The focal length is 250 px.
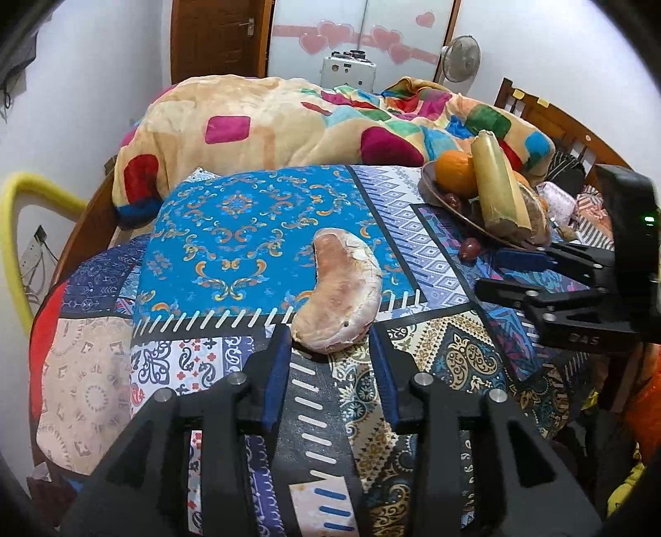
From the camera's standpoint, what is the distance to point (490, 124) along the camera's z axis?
59.3cm

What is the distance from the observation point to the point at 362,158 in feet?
1.481

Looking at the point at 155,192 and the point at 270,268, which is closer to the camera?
the point at 270,268

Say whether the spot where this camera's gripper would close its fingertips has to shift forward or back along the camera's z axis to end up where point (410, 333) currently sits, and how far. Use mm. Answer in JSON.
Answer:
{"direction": "forward", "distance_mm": 24}

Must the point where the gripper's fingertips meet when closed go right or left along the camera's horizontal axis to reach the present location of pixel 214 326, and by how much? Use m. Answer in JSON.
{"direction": "left", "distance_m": 0.071}

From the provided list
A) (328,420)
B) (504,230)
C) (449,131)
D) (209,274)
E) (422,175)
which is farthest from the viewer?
(449,131)

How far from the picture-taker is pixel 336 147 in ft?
1.421

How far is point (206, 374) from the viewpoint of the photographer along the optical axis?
0.119 m

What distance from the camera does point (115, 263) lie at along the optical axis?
0.293 metres

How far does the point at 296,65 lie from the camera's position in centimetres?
147.8

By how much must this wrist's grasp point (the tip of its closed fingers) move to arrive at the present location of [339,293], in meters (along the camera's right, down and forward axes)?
(0.005, -0.019, 0.018)

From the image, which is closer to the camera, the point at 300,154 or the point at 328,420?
the point at 328,420

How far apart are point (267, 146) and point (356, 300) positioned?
0.395m

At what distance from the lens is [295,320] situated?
145 millimetres

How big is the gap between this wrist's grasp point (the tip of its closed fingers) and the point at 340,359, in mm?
21

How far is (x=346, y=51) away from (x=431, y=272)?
2089mm

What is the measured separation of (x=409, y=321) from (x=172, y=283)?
16.8cm

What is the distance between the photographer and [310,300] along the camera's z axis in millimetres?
153

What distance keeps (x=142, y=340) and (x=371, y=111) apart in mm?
762

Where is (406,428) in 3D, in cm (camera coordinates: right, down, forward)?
(2.2, 4.8, 6.1)

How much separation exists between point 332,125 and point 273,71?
163.5cm

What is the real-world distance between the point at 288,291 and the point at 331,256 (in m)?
0.038

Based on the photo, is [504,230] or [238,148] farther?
[238,148]

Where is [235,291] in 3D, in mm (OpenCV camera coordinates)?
(-64, 17, 160)

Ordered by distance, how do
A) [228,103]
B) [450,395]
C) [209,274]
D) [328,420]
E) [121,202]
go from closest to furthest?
1. [450,395]
2. [328,420]
3. [209,274]
4. [121,202]
5. [228,103]

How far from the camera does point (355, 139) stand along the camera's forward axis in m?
0.436

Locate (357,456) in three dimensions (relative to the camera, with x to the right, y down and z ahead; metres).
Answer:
(0.013, 0.093, 0.098)
